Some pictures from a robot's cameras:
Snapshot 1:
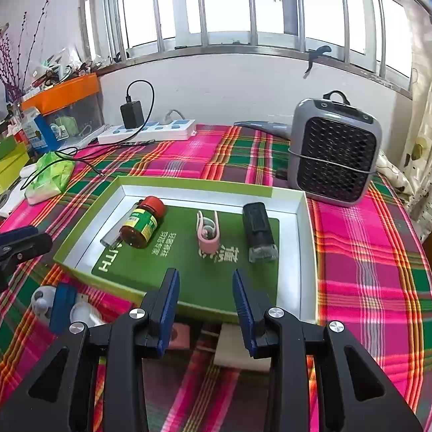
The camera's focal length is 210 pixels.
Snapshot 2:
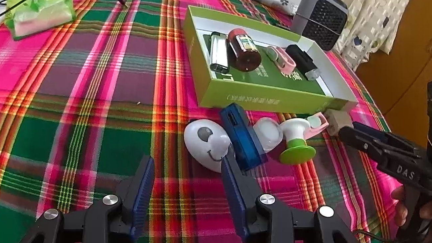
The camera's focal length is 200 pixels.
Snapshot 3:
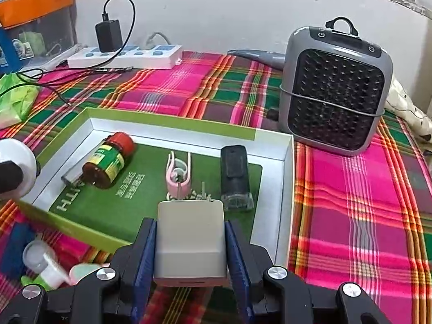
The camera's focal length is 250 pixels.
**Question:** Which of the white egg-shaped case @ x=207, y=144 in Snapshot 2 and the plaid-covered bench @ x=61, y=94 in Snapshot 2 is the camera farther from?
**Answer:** plaid-covered bench

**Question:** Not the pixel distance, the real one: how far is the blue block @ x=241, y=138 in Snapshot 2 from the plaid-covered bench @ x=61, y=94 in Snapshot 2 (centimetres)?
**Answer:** 15.5

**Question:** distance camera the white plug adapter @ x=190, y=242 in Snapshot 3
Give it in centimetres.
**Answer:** 10.8

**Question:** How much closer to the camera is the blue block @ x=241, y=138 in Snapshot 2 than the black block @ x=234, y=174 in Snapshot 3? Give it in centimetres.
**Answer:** 6.6

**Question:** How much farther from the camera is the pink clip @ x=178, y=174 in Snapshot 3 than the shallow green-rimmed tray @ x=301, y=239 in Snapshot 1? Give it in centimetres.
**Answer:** 3.2

